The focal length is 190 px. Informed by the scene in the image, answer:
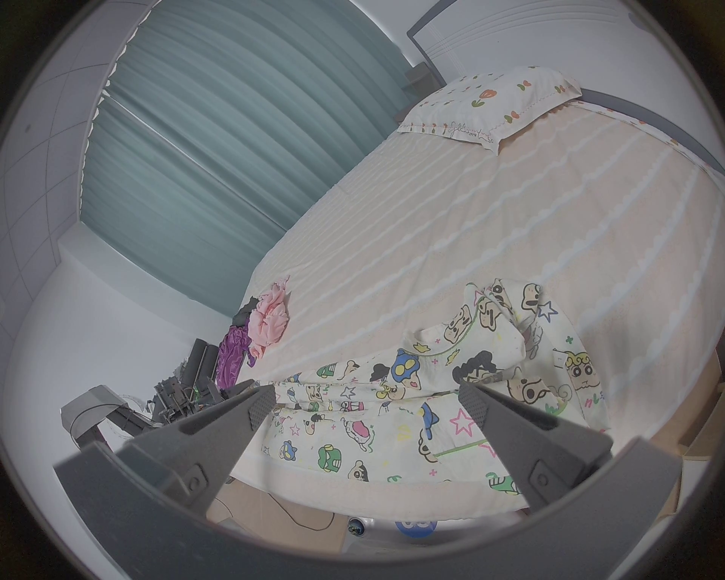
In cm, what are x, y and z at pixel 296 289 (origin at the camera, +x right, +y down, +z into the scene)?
(-23.6, -0.3, 68.0)

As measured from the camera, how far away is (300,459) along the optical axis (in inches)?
10.68

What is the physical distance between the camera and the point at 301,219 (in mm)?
1293

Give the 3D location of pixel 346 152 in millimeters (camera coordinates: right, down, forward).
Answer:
(-117, -1056, 1304)

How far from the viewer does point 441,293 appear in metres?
0.286

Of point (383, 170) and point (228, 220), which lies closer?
point (383, 170)

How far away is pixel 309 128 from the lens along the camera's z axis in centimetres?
114.0

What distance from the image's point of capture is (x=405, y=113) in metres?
1.067

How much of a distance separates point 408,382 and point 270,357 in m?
0.513

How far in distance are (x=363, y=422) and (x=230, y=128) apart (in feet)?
6.074

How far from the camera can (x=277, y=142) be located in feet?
3.827

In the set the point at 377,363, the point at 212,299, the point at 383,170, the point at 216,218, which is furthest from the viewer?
the point at 212,299

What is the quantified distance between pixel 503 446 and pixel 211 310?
3.050 metres

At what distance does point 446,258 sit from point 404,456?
0.952 feet

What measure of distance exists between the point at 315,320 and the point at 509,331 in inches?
16.77

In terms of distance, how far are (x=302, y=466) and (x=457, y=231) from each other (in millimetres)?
502

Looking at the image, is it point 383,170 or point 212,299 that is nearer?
point 383,170

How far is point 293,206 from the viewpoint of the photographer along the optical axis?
1.554 metres

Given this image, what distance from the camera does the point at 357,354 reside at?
1.117ft

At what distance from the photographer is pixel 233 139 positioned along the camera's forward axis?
106.6 cm

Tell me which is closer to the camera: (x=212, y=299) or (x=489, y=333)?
(x=489, y=333)

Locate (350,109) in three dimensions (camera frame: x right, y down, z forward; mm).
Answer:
(-82, -1290, 1083)

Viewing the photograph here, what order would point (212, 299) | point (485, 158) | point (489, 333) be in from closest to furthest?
point (489, 333), point (485, 158), point (212, 299)
